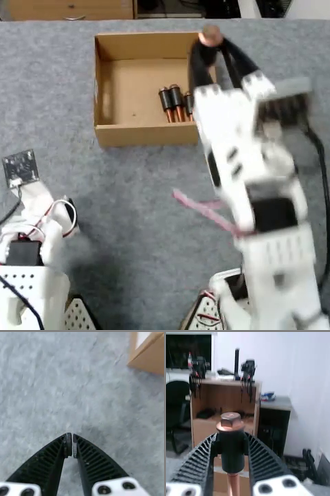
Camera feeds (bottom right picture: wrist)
Q1. Range to the wooden cabinet at <223, 400> (m)? Use a full sentence.
A1. The camera's distance to the wooden cabinet at <223, 400> comes out to 1.31 metres.

Q2. Judging by depth only, is the spot at <215, 408> nearer to the viewer than the spot at <179, 408>? True or false?
A2. True.

Q3. Estimate how far from the lens the spot at <169, 452> is. I need it in m. Use a full sentence.
A3. The range from the camera to the spot at <169, 452> is 1.65 metres.

Q4. please estimate depth for the spot at <242, 399>
I need it in m. Use a full sentence.
A4. From the look of it, the spot at <242, 399> is 1.28 metres from the camera.

Q5. What is the direct line distance between the wooden cabinet at <223, 400> and the spot at <188, 340> (m)? Use a full sentence.
A5. Going straight from the wooden cabinet at <223, 400> to the spot at <188, 340> covers 1.18 metres.

Q6. Find the distance between the spot at <273, 396> and the camera. I need it in m. Use a full sentence.
A6. The camera depth at the spot at <273, 396> is 1.47 metres.

